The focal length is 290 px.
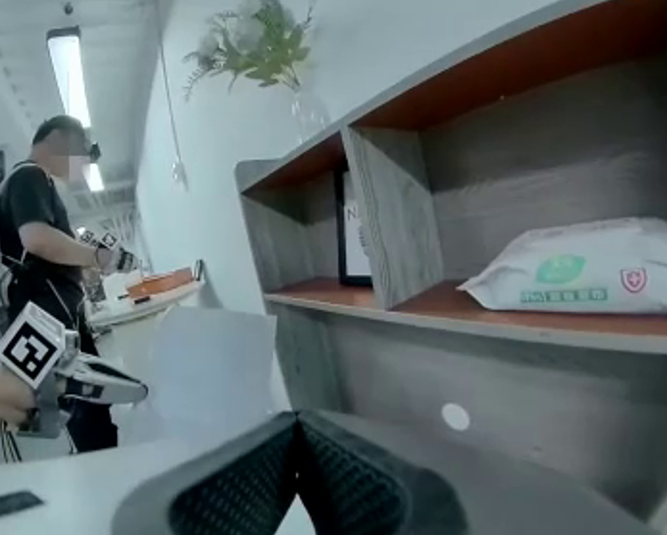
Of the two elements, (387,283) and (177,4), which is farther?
(177,4)

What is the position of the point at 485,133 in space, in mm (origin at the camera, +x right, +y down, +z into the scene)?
(178, -152, 304)

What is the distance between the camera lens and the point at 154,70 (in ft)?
4.67

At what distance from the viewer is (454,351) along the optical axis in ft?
1.34

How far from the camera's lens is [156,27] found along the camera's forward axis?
124.7 cm

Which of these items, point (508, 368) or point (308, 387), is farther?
point (308, 387)

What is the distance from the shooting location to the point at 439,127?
345 mm

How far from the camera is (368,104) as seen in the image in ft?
0.86

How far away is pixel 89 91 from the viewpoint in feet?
5.82

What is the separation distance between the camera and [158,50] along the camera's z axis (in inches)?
51.11

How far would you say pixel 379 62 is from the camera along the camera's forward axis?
1.233ft

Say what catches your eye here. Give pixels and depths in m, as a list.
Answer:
- sheet (179,345): 0.362 m

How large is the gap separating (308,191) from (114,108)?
2968 millimetres

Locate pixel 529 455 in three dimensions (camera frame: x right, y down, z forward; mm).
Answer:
(283, 261, 337)

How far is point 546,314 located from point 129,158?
14.277 feet

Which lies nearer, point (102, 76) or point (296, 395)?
point (296, 395)

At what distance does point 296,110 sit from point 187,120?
984 millimetres

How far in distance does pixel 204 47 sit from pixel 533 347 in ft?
2.06
